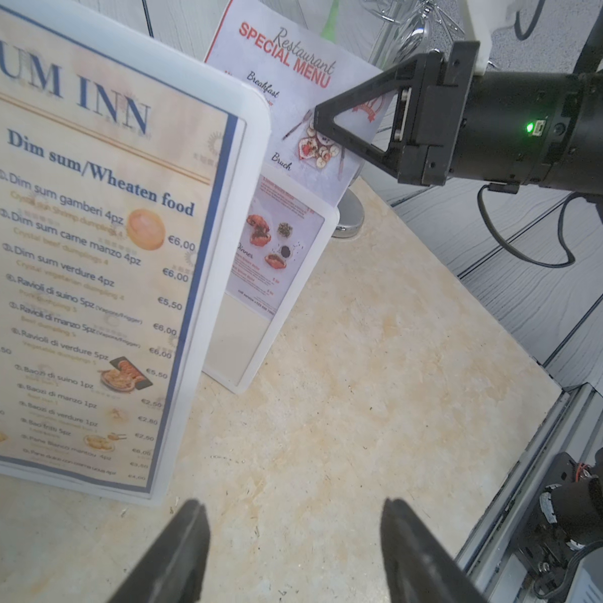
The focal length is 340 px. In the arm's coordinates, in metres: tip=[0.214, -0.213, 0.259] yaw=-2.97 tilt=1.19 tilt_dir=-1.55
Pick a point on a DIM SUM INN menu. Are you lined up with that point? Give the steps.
DIM SUM INN menu: pixel (10, 174)
Where the gripper would land if lowered vertically: (181, 579)
Offset right in the picture ≈ -0.125 m
Offset up in the picture ≈ 0.122 m
Picture right, in the arm's axes = (cos(yaw), sin(yaw)) = (cos(-2.97), sin(-2.97)) = (-0.985, -0.171)
Picture up, in the arm's axes = (-sin(yaw), cos(yaw)) = (0.171, -0.985)
Move = offset right × picture right + offset up × picture up = -0.125 × (-0.985, -0.171) + 0.122 × (0.171, -0.985) = (0.144, -0.099) m
New position = tip + move = (0.214, -0.213) + (0.144, -0.099) = (0.358, -0.312) m
Length of the move = √(0.144² + (-0.099)²) = 0.175 m
Lined up (within 0.02 m)? 0.175 ≥ 0.02, so no
